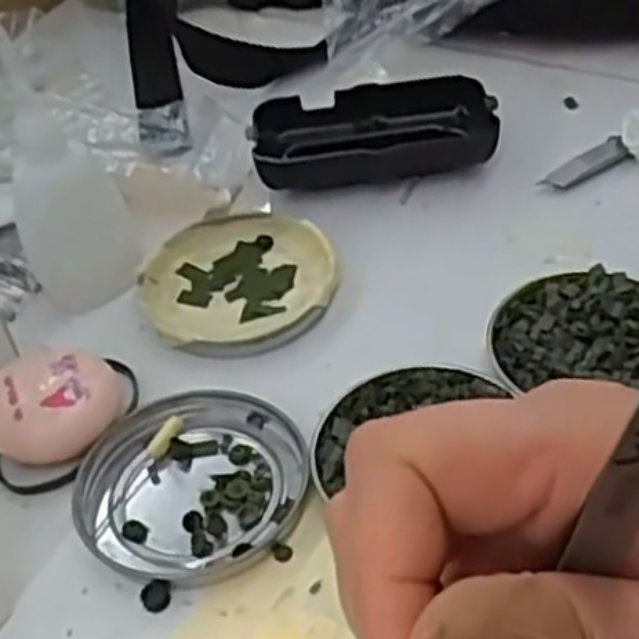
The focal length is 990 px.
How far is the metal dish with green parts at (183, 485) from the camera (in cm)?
34.8
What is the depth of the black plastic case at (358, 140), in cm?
46.4
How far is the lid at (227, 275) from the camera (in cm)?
41.6
